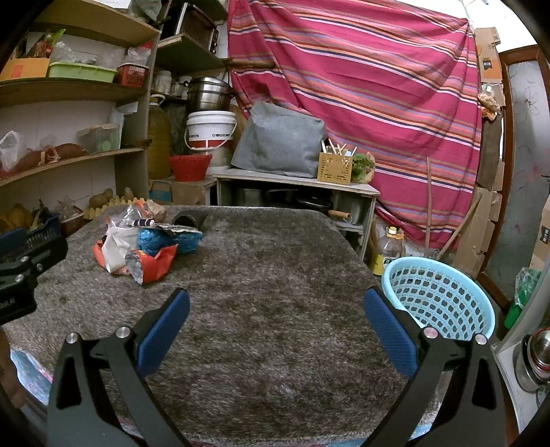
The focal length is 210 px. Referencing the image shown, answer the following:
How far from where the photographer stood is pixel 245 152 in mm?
1112

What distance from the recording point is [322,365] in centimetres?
17.8

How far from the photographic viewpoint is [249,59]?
107.0 cm

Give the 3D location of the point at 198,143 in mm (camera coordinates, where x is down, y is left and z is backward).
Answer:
(-465, 437, -1071)

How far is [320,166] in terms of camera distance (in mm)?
913

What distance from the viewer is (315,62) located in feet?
3.261

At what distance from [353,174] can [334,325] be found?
3.045ft

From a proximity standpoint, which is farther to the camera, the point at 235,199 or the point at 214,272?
the point at 235,199

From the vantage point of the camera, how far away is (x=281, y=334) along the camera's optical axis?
221 mm

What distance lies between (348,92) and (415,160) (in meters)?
0.625

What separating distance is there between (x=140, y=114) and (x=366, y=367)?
1179mm

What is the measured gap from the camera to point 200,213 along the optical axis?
46.8 cm

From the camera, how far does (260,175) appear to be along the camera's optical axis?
95.1 centimetres

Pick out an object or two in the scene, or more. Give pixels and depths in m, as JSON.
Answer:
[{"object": "light blue basket", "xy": [438, 295], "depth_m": 0.356}, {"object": "oil bottle", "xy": [386, 251], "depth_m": 1.110}]

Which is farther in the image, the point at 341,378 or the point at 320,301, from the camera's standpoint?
the point at 320,301

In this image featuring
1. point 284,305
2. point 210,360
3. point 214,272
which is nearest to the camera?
point 210,360

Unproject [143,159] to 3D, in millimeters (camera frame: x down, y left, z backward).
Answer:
(-323, 640, -840)

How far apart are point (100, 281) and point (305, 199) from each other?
882mm
